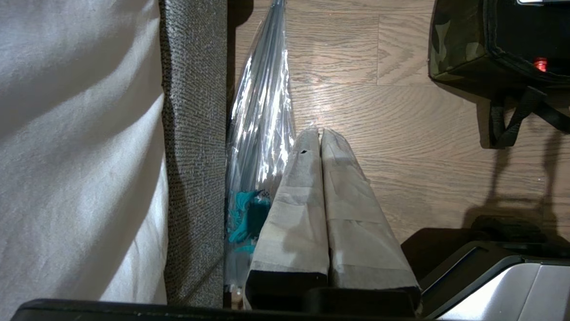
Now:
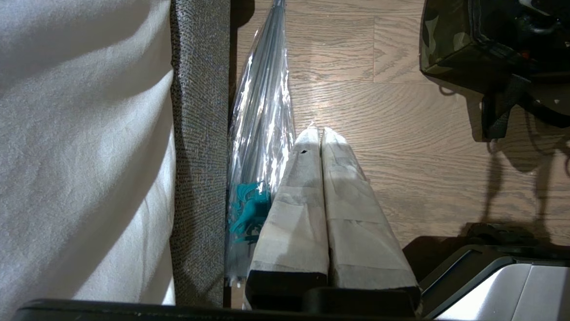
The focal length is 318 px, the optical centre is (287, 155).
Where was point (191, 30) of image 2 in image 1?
[184, 46]
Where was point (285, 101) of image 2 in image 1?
[286, 105]
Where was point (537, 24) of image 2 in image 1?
[555, 34]
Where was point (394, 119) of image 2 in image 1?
[398, 123]
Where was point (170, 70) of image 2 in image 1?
[160, 94]
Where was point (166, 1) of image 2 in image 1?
[154, 20]
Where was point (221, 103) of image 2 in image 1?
[218, 113]
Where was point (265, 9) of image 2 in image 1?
[264, 7]
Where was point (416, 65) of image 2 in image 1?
[422, 67]
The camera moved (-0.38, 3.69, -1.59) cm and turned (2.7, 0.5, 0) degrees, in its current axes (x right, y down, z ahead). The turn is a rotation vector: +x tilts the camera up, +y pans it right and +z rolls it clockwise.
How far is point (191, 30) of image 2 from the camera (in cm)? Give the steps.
Same point in image 1: (184, 46)
Lens distortion: small
Without the rotation = (184, 46) rotated by (-2.7, -0.5, 0) degrees = (182, 62)
Shift in y = 62 - 30 = 32 px
Pixels from centre = 62 - 155 = -93 px
Depth = (focal length * move down - pixels from centre * move ahead) / shift = (318 * 3.69 - (-93) * (-1.59)) / 32 = (1173.42 - 147.87) / 32 = 1025.55 / 32 = 32.0 cm
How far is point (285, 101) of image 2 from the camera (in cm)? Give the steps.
Same point in image 1: (286, 105)
Lens distortion: small
Without the rotation = (286, 105) rotated by (-2.7, -0.5, 0) degrees = (283, 120)
Shift in y = 120 - 101 = 19 px
Pixels from centre = 120 - 155 = -35 px
Depth = (focal length * move down - pixels from centre * move ahead) / shift = (318 * 3.69 - (-35) * (-1.59)) / 19 = (1173.42 - 55.65) / 19 = 1117.77 / 19 = 58.8 cm
